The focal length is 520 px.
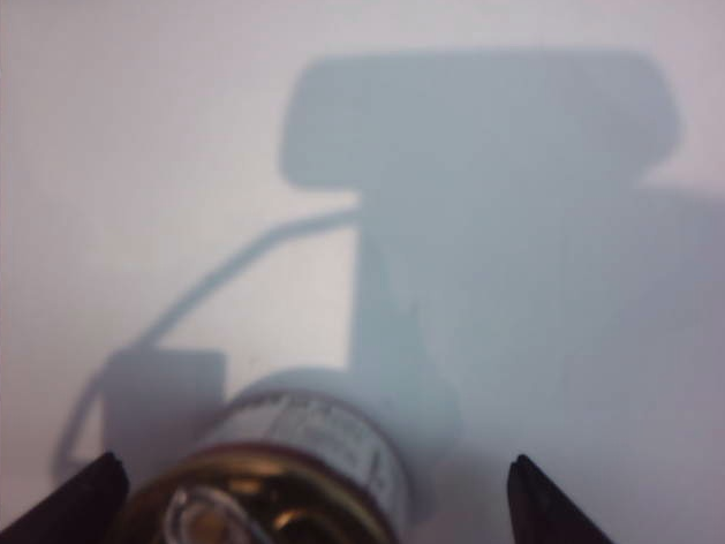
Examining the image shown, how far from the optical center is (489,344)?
114mm

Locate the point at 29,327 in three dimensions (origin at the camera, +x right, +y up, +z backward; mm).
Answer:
(-81, -14, -129)

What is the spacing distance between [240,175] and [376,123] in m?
0.033

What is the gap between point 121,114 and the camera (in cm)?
12.1

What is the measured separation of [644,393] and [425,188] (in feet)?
0.209

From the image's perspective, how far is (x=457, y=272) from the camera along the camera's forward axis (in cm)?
11.4

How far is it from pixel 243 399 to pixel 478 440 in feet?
0.180

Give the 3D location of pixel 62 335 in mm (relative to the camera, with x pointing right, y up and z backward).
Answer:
(-72, -15, -128)

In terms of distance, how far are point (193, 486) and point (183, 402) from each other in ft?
0.135

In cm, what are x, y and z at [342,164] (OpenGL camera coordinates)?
(-0.4, 2.4, -11.5)

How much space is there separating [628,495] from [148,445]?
111 millimetres

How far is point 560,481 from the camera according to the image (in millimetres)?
116

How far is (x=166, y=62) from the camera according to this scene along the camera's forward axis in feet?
0.387

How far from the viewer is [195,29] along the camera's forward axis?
0.382 feet

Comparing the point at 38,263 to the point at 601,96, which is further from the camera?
the point at 38,263

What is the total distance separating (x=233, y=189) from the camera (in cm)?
11.9

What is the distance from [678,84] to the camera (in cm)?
10.4

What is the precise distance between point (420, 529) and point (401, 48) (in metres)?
0.107

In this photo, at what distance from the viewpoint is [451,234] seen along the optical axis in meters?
0.113
